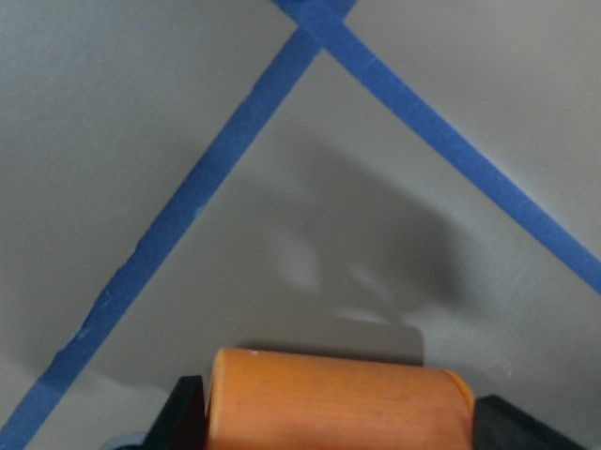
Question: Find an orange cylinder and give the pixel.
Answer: column 337, row 399

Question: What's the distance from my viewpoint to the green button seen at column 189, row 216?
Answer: I can't tell, because I don't see any green button.

